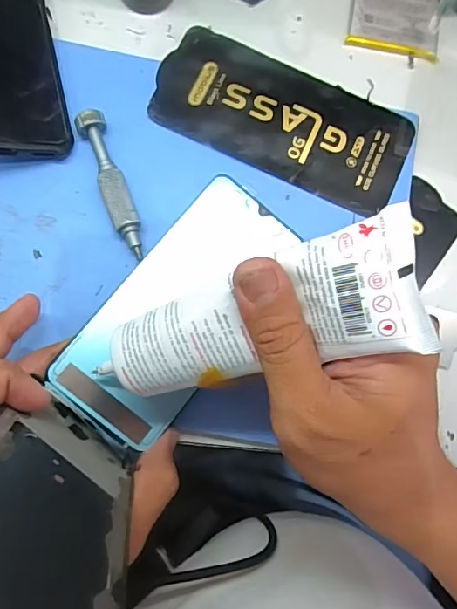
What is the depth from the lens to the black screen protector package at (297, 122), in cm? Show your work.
Edges: (159, 67), (400, 174)
Actual size parallel to the image plane ≈ 17.0 cm
Size in the image = √((400 − 159)² + (174 − 67)²) = 264 px
Focal length ≈ 490 px
Depth = focal length × actual size / size in the image = 490 × 17.0 / 264 = 31.6 cm
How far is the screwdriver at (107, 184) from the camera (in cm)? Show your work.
Edges: (85, 110), (138, 261)
Actual size parallel to the image plane ≈ 9.4 cm
Size in the image = √((138 − 85)² + (261 − 110)²) = 160 px
Depth = focal length × actual size / size in the image = 490 × 9.4 / 160 = 28.8 cm
